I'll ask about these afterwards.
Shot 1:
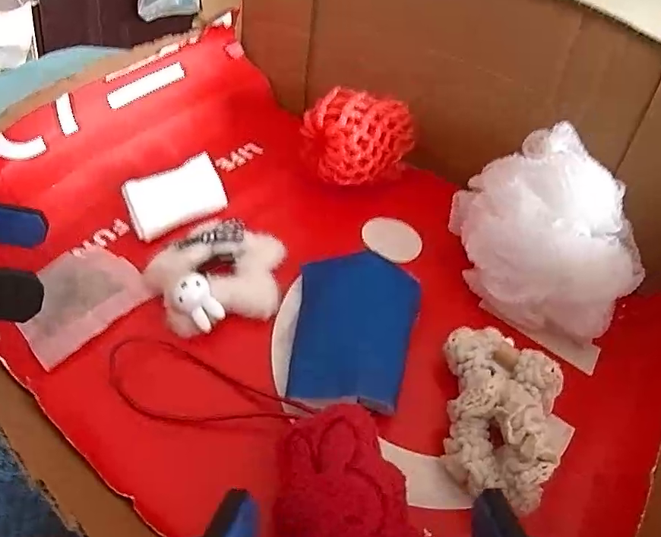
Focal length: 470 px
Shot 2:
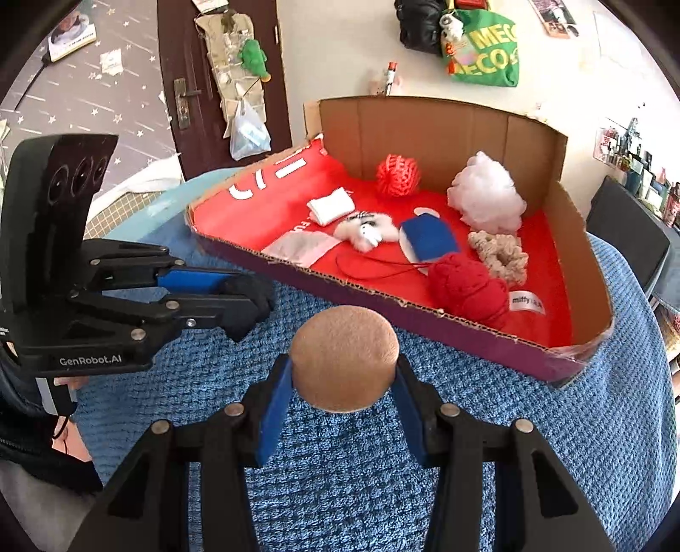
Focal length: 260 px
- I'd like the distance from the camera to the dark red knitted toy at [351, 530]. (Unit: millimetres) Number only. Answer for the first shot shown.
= 107
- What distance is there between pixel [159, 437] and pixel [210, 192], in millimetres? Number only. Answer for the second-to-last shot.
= 128
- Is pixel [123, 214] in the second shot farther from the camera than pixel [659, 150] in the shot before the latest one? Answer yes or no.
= Yes
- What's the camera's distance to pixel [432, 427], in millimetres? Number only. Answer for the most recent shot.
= 71
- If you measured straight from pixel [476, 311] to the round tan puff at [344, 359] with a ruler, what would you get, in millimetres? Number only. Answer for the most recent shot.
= 95
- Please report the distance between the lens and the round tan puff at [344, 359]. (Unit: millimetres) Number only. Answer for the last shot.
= 112
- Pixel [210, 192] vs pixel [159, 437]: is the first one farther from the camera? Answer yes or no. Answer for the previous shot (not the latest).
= Yes
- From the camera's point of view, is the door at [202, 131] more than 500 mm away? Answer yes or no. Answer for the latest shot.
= Yes
